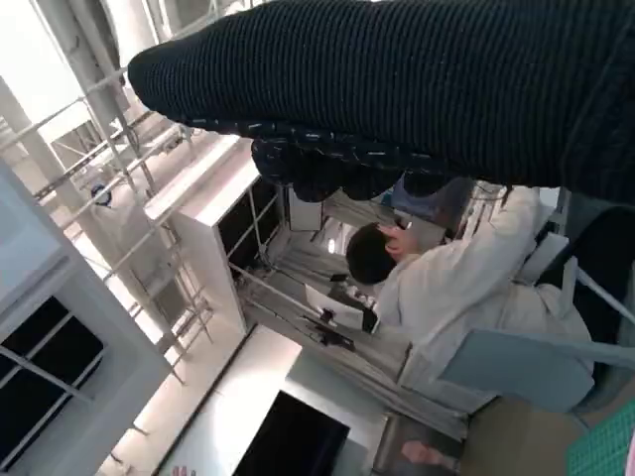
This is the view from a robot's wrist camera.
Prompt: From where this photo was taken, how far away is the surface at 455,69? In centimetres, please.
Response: 6.5 centimetres, roughly.

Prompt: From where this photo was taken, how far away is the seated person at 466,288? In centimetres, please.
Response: 106.4 centimetres, roughly.

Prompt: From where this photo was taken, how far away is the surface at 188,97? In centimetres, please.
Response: 8.7 centimetres, roughly.

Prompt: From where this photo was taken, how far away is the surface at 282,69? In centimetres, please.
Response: 7.6 centimetres, roughly.

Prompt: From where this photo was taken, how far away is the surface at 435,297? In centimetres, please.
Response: 111.5 centimetres, roughly.

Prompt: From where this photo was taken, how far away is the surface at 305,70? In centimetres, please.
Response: 7.4 centimetres, roughly.

